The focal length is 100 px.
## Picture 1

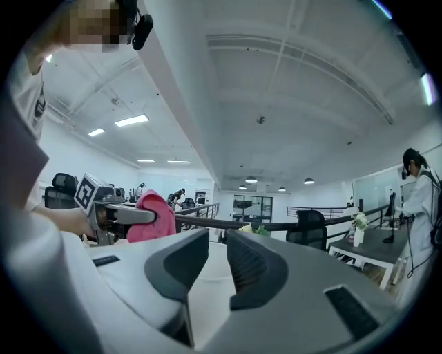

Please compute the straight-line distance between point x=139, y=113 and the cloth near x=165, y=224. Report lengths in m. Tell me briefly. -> Estimated: 3.99 m.
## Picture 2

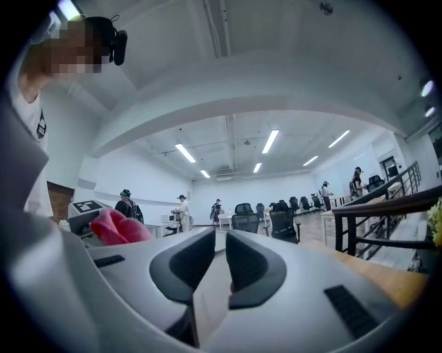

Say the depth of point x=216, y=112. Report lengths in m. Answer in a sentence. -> The depth is 1.03 m.
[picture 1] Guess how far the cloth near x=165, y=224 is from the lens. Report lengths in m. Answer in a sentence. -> I'd estimate 0.20 m.
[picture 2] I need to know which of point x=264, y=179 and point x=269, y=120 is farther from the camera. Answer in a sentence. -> Point x=264, y=179 is more distant.
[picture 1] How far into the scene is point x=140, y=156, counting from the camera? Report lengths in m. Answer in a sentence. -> It's 5.06 m away.
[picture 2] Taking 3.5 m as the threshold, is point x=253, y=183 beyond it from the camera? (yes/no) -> yes
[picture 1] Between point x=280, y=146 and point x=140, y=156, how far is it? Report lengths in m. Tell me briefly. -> Somewhere around 7.07 m.
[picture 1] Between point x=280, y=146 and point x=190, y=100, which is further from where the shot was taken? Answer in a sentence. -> My answer is point x=280, y=146.
